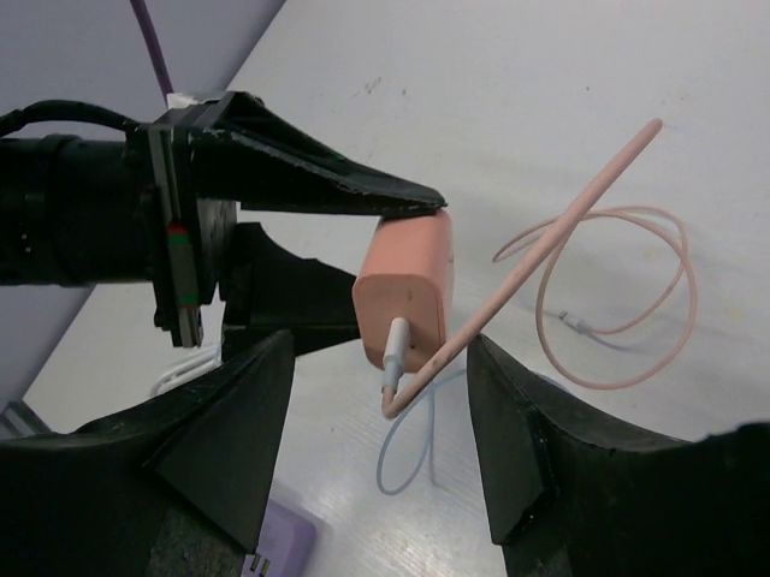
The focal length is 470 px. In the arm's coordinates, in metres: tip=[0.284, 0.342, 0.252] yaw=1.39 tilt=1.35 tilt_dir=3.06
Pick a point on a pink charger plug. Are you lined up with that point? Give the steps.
Pink charger plug: at (402, 289)
Where the gripper would land if lowered straight down: (377, 344)
Offset right in the image ~ 0.013 m
Offset up in the image ~ 0.012 m
Image right, in the arm's axes = (cos(yaw), sin(yaw)) = (cos(1.39), sin(1.39)) = (0.180, 0.984)
Image up, in the arm's axes = (-sin(yaw), cos(yaw)) = (-0.984, 0.180)
Move = offset right * image right + offset up * image up = 0.013 * (0.180, 0.984) + 0.012 * (-0.984, 0.180) = (-0.009, 0.015) m
New position = tip + move = (0.284, 0.342) + (-0.009, 0.015) = (0.275, 0.357) m
Length of the move = sqrt((-0.009)**2 + 0.015**2) = 0.017 m
Lined up (within 0.02 m)? 0.017 < 0.02, so yes
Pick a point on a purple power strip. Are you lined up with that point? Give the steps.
Purple power strip: at (286, 537)
Where the gripper would land if lowered straight down: (377, 344)
Offset right in the image ~ -0.174 m
Offset up in the image ~ -0.064 m
Image right, in the arm's axes = (cos(yaw), sin(yaw)) = (cos(1.39), sin(1.39)) = (0.180, 0.984)
Image up, in the arm's axes = (-sin(yaw), cos(yaw)) = (-0.984, 0.180)
Move = offset right * image right + offset up * image up = -0.174 * (0.180, 0.984) + (-0.064) * (-0.984, 0.180) = (0.032, -0.183) m
New position = tip + move = (0.284, 0.342) + (0.032, -0.183) = (0.316, 0.159) m
Length of the move = sqrt(0.032**2 + (-0.183)**2) = 0.186 m
Lined up (within 0.02 m)? 0.186 >= 0.02, so no
